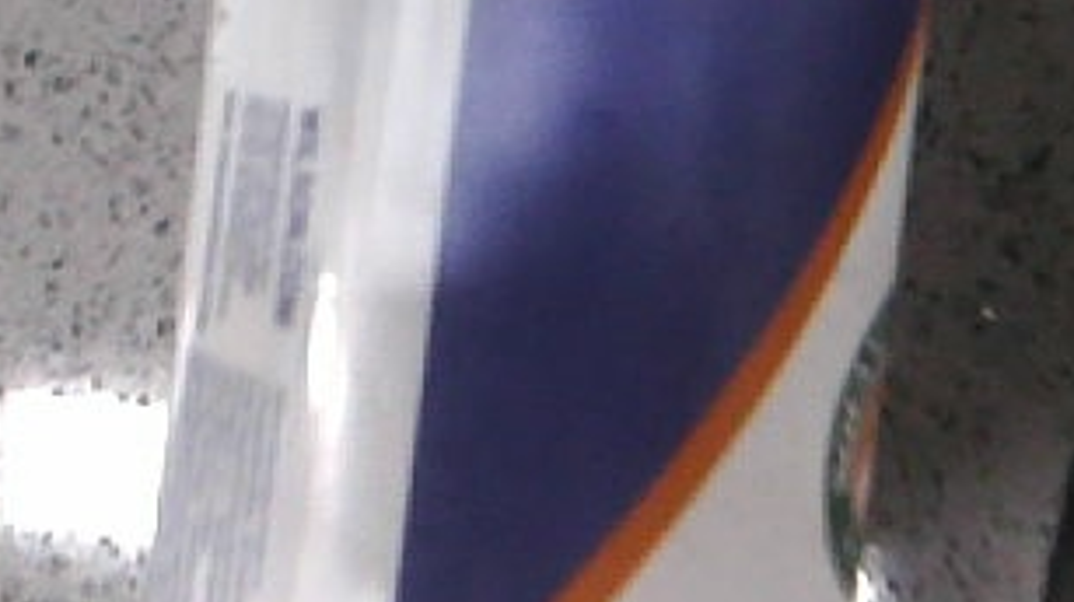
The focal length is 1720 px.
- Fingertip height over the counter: 10.4 cm
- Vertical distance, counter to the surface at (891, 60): 5.4 cm
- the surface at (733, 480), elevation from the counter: 6.4 cm
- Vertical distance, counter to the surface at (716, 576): 6.4 cm
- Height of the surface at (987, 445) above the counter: 0.0 cm
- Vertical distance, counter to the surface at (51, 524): 0.0 cm
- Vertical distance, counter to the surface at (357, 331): 7.2 cm
